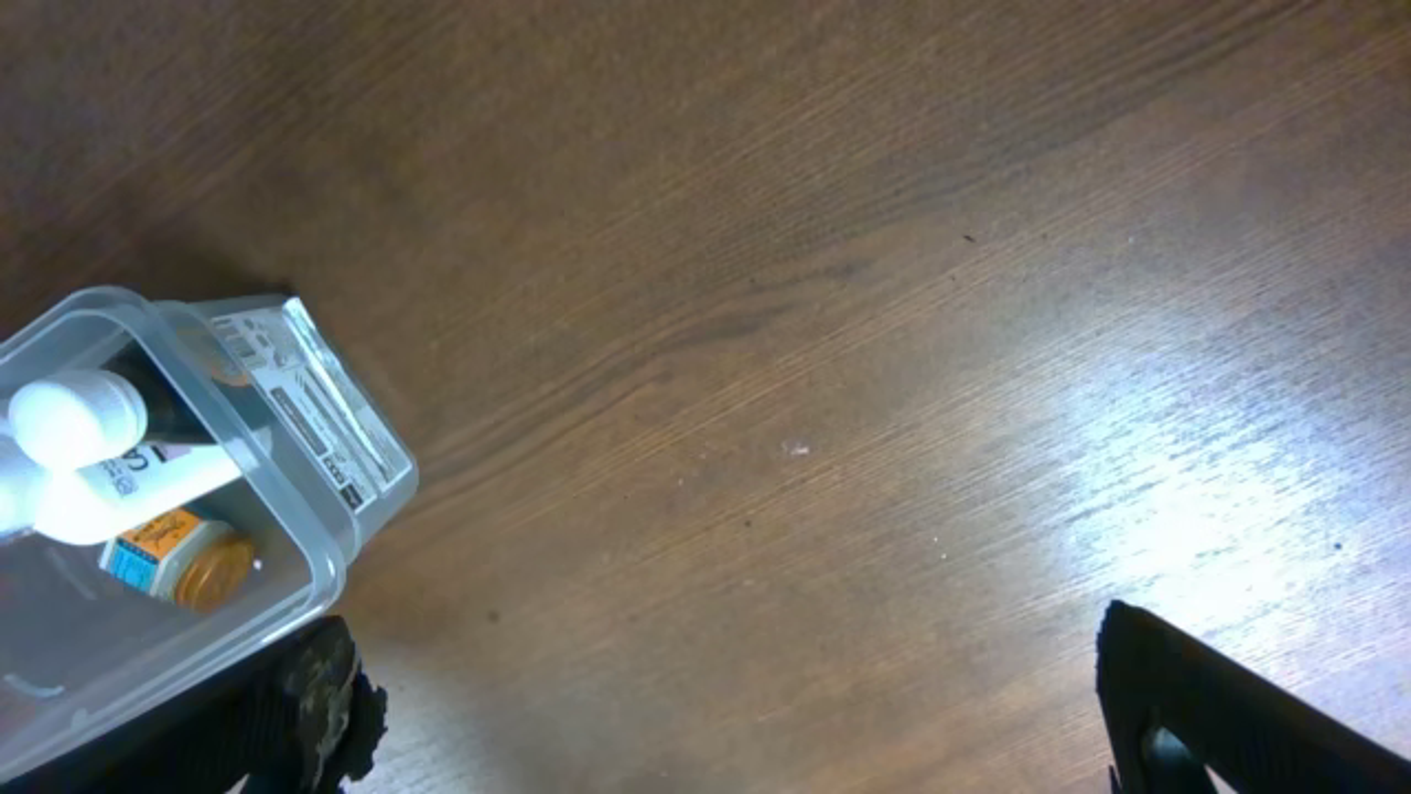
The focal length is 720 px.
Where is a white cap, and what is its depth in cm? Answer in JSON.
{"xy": [80, 409], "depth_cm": 22.3}
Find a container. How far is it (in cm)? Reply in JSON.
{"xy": [104, 649], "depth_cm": 39.0}
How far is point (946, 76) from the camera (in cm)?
28.5
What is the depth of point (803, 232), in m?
0.305
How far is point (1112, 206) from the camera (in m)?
0.293
